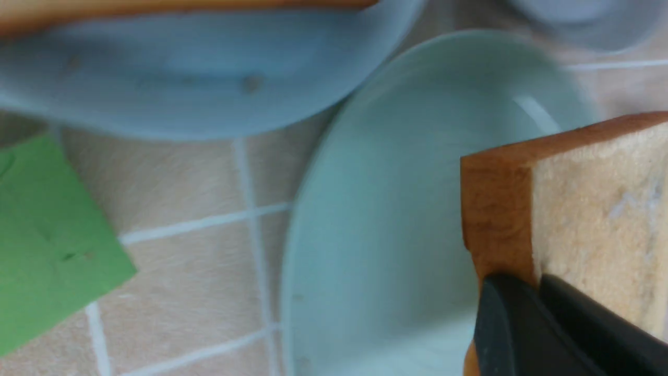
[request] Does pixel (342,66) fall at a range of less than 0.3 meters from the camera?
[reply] Yes.
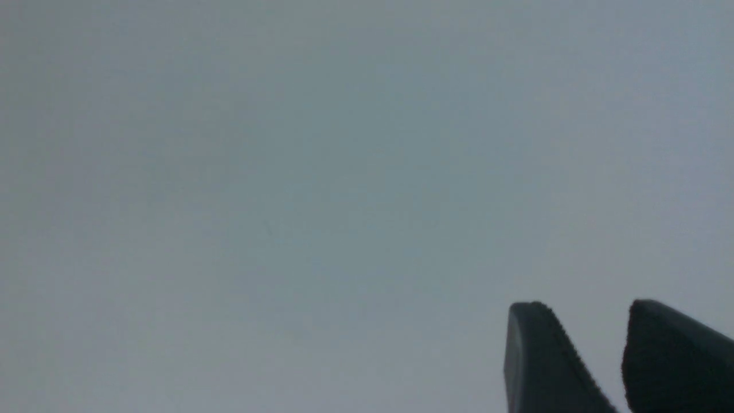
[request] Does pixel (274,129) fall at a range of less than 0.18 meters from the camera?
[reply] No.
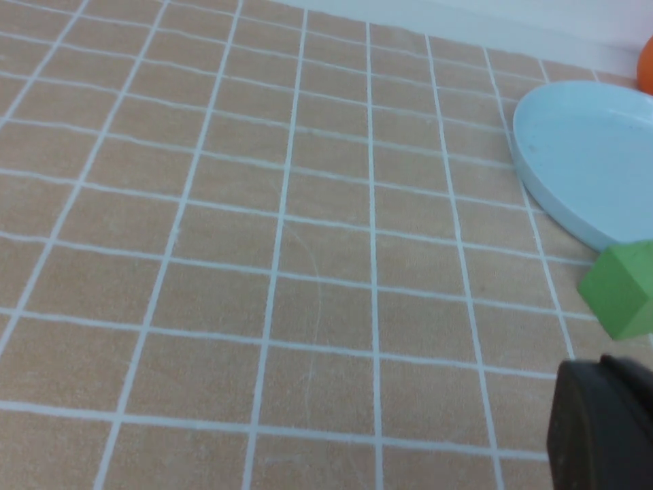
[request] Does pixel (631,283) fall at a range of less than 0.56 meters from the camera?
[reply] Yes.
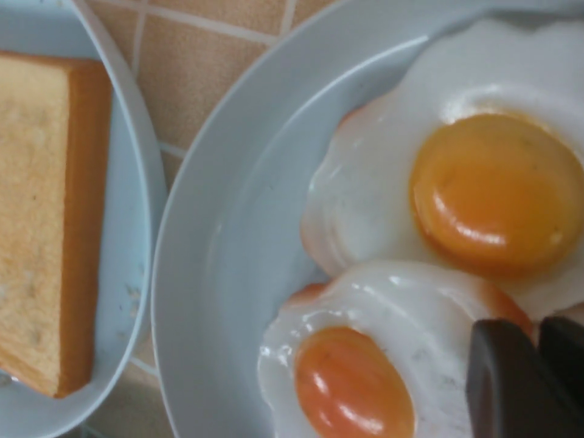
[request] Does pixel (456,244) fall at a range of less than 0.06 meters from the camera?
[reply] No.
